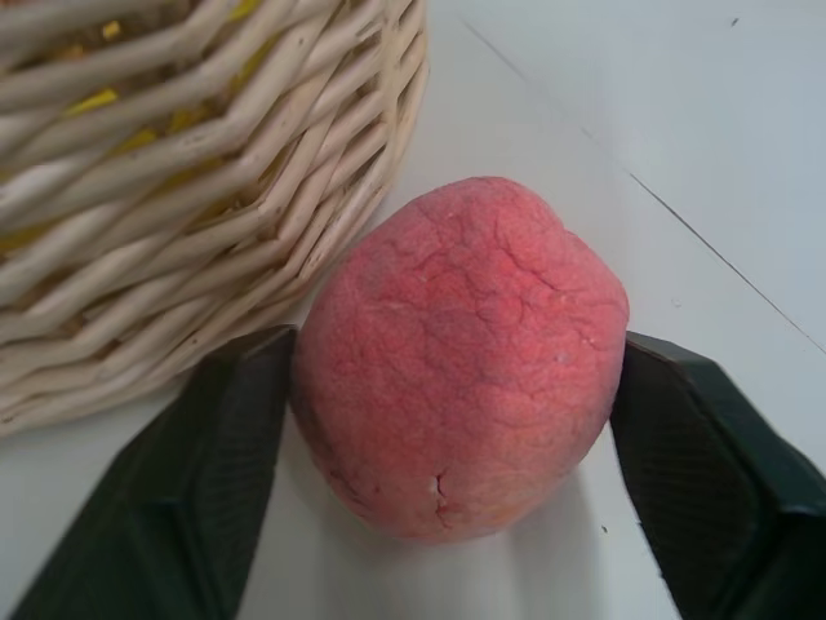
Question: Depth to the pink peach, please. Answer in cm.
Answer: 7.4

Question: the pink peach how wide
Answer in cm.
Answer: 5.7

